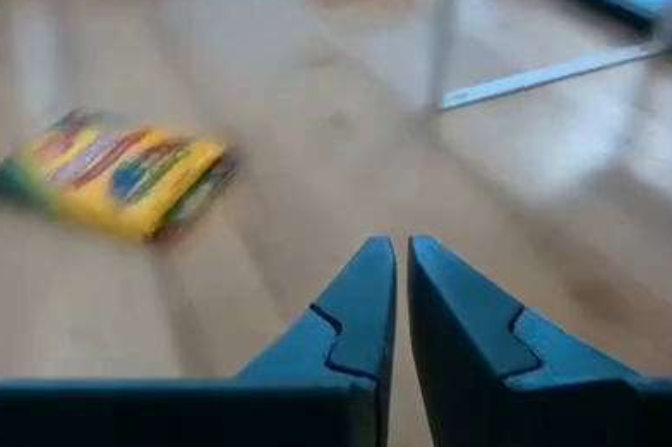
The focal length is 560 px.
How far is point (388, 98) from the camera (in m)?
0.367
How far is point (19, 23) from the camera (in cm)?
45.1
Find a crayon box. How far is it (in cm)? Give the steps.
Pixel: (114, 175)
Edge pixels: (10, 156), (213, 199)
Size in pixels = sqrt((213 - 10)**2 + (199 - 156)**2) = 208 px
Actual size ~ 11.1 cm
Distance = focal length * actual size / size in pixels = 560 * 11.1 / 208 = 29.9 cm
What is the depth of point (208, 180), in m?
0.290
